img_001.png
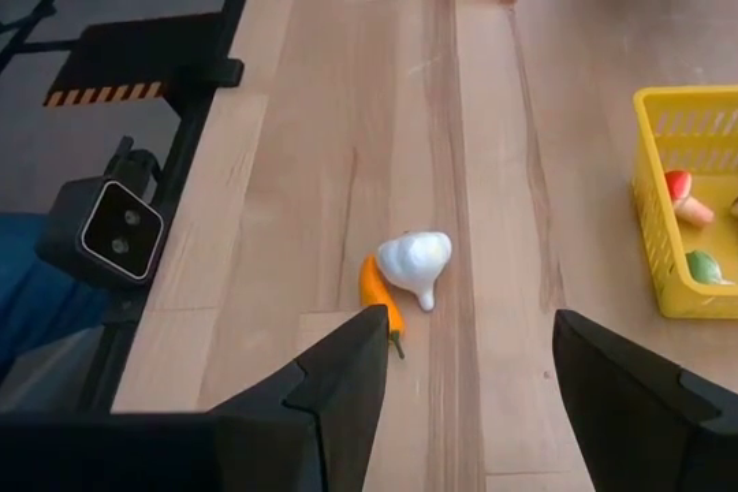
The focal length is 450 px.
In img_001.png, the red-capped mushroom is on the right.
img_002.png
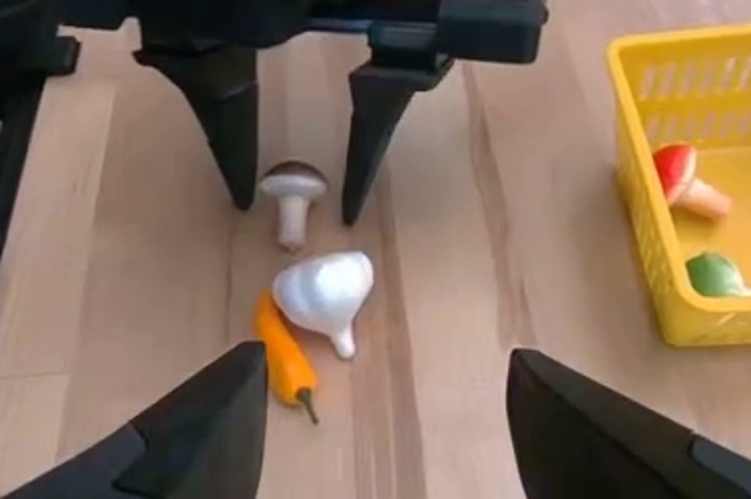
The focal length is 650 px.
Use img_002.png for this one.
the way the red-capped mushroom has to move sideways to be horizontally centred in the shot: left.
